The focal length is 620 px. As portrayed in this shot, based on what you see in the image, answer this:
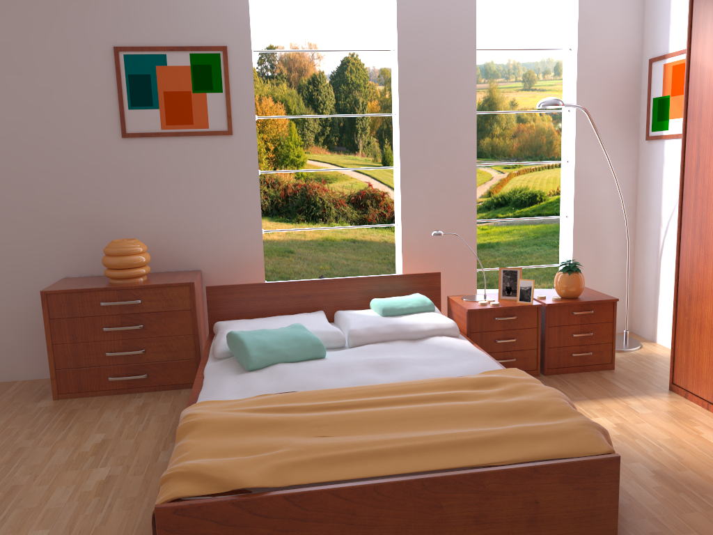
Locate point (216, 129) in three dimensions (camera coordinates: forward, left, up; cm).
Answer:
(373, 85, 84)

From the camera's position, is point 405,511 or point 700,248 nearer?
point 405,511

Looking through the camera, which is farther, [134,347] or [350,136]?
[350,136]

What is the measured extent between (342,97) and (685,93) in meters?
3.42

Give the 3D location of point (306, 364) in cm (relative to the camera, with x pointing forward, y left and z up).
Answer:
(288, 24, -45)

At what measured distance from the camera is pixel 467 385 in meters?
2.48

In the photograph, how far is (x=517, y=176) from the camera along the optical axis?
5.97 metres

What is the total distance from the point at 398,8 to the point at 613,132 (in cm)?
165

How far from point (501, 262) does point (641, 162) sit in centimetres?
213

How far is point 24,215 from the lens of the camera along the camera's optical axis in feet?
11.9

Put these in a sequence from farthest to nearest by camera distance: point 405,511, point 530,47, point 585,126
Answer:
point 530,47 > point 585,126 > point 405,511

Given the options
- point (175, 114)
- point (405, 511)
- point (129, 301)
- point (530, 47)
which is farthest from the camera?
point (530, 47)

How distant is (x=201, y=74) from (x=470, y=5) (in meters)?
1.71

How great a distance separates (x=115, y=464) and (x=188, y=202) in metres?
1.68

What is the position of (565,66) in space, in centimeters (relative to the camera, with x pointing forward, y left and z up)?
(418, -141, 136)

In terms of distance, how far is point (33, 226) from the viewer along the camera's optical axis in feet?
12.0

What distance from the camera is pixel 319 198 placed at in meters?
5.98

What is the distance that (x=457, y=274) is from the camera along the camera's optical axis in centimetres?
412

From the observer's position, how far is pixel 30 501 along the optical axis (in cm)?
237

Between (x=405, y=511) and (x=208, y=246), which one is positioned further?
(x=208, y=246)

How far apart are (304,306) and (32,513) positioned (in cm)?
183

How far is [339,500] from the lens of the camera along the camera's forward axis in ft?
6.00

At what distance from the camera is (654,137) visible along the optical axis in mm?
3978
